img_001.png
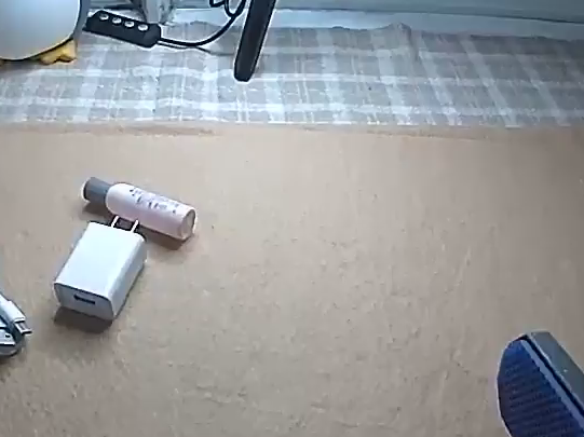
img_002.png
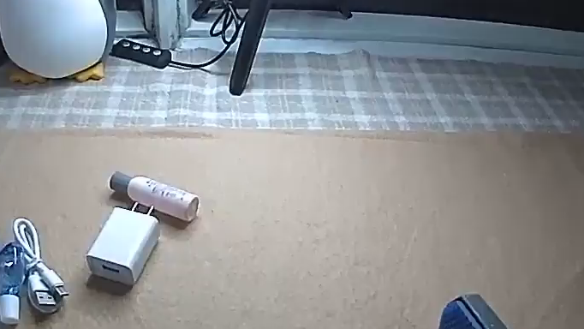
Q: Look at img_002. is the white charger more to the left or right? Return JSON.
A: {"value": "left"}
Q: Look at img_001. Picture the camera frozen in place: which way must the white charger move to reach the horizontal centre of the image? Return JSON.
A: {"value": "right"}
